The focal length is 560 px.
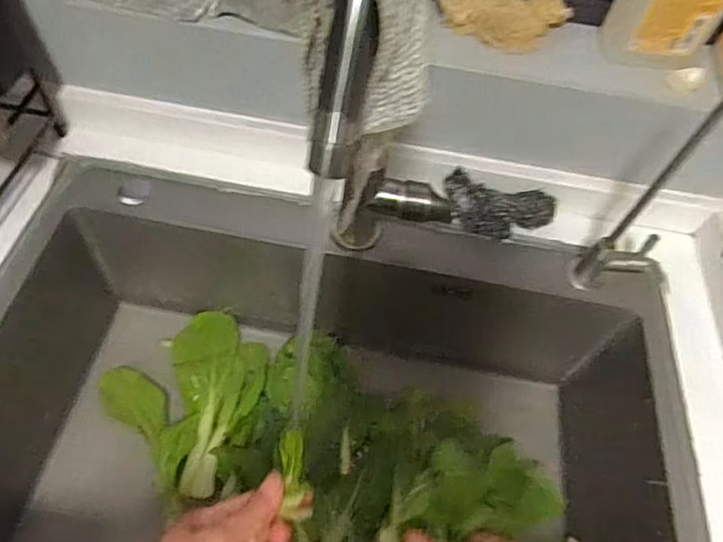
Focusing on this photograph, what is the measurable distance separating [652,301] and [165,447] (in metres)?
0.56

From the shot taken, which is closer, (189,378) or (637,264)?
(637,264)

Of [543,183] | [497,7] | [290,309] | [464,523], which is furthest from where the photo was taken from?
[290,309]

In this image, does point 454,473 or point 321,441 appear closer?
point 454,473

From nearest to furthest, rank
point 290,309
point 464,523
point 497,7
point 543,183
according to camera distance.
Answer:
1. point 464,523
2. point 497,7
3. point 543,183
4. point 290,309

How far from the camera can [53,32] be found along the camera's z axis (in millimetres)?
580

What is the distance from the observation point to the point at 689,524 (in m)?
0.49

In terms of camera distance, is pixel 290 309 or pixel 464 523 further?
pixel 290 309

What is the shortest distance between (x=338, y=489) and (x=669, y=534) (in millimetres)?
312

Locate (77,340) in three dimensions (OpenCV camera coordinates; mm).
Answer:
(-345, 84, 668)

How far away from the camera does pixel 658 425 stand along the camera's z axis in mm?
539

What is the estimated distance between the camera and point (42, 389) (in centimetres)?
61.5

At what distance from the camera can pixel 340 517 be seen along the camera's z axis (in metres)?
0.60

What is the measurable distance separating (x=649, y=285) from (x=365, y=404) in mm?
351

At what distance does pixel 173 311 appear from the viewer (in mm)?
762

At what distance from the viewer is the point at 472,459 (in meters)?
0.40

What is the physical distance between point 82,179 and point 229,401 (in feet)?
1.04

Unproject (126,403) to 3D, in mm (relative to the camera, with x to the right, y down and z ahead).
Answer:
(-289, 162, 680)

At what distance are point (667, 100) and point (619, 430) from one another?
1.100ft

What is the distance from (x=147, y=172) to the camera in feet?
2.12

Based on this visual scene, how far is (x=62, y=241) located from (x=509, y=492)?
1.707ft

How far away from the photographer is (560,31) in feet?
1.98

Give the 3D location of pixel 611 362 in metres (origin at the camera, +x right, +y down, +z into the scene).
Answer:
(0.276, 0.100, 0.631)
